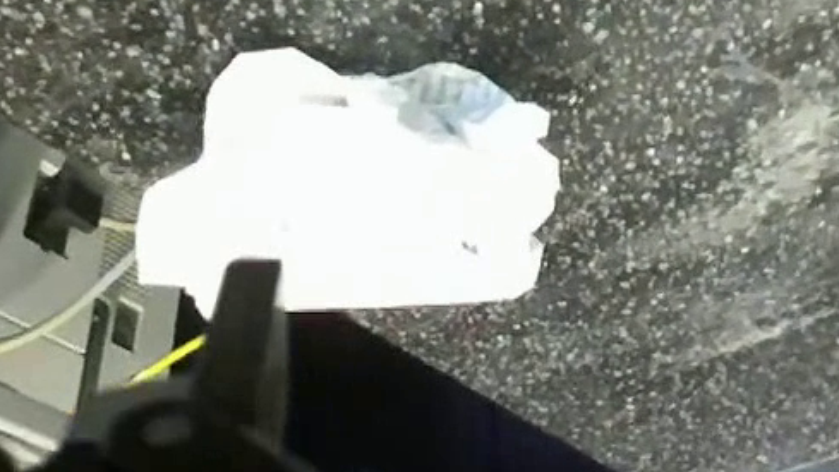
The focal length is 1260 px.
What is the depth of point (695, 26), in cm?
29.5
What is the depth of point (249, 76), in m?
0.29
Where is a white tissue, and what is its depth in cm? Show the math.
Location: (369, 179)
Opposite edges: (158, 181), (558, 173)
Apparent span = √((558 - 158)² + (181 - 173)²) = 400 px
Real span ≈ 9.0 cm
Depth = focal length × real span / apparent span = 1260 × 9.0 / 400 = 28.4 cm
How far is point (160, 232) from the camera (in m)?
0.28
